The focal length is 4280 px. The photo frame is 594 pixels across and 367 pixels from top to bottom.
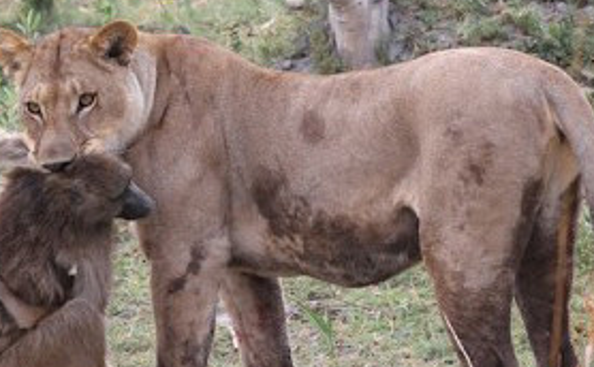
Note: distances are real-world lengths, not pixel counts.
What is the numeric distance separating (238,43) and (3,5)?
12.5 feet

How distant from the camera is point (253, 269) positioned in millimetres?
13482

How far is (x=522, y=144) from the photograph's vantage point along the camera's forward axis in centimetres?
1192

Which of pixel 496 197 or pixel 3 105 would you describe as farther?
pixel 3 105

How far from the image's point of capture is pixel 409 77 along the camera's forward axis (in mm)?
12532

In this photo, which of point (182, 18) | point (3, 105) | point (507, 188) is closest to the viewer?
point (507, 188)

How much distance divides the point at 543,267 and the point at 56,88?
1631mm

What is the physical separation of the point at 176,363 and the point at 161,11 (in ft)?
32.0

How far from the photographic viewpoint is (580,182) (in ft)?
40.4

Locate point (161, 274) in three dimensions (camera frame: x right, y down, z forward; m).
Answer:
(-0.42, 0.28, 13.21)

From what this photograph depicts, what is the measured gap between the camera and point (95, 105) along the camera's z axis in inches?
519

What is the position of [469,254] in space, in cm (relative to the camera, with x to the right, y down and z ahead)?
(48, 20, 1200)

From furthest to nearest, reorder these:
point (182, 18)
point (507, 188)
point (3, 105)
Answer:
point (182, 18)
point (3, 105)
point (507, 188)

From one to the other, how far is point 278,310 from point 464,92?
195cm

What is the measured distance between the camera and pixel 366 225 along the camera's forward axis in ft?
41.9

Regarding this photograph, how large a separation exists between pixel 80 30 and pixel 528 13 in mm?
5735

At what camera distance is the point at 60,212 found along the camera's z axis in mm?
12959

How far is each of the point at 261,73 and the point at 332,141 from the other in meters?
0.75

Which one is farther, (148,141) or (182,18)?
(182,18)

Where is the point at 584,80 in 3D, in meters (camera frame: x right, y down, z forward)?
(1.25, -0.45, 18.66)

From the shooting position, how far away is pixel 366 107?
12764 mm

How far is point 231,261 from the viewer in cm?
1341

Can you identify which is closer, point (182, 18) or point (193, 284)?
point (193, 284)
